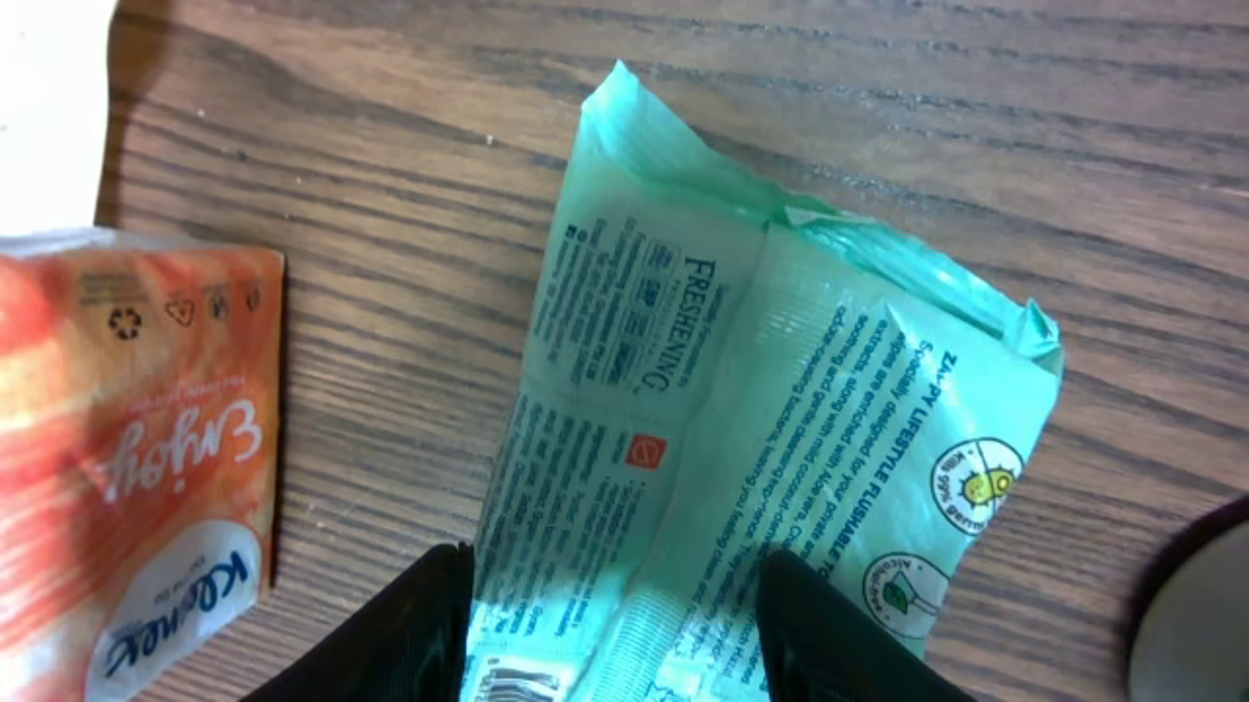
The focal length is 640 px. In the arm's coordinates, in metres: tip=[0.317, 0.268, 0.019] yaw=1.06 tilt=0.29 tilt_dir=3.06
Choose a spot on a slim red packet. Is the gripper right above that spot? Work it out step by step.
Slim red packet: pixel (141, 318)
Going straight down, the gripper lands at: (619, 571)
Error right in the image ≈ -0.069 m
Error up in the image ≈ 0.038 m
Image right, in the arm's axes = (cos(yaw), sin(yaw)) = (cos(1.06), sin(1.06)) = (0.489, 0.872)
Image up, in the arm's axes = (-sin(yaw), cos(yaw)) = (-0.872, 0.489)
Move = error right × image right + error up × image up = -0.069 × (0.489, 0.872) + 0.038 × (-0.872, 0.489) = (-0.067, -0.042) m
Goal = tip + move = (0.317, 0.268) + (-0.067, -0.042) = (0.250, 0.226) m
Distance to move = √((-0.067)² + (-0.042)²) = 0.079 m
Lined up (within 0.02 m)? 0.079 ≥ 0.02, so no
